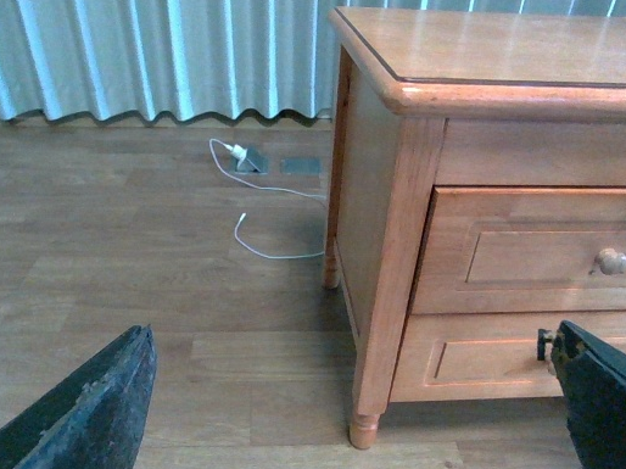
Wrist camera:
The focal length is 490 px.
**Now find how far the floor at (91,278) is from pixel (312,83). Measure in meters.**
1.023 m

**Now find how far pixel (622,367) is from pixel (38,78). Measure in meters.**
1.828 m

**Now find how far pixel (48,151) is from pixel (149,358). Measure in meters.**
1.624 m

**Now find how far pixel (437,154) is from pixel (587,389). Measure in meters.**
0.344 m

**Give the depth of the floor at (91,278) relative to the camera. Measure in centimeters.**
96.9 cm

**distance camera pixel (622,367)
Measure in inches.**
3.3 in

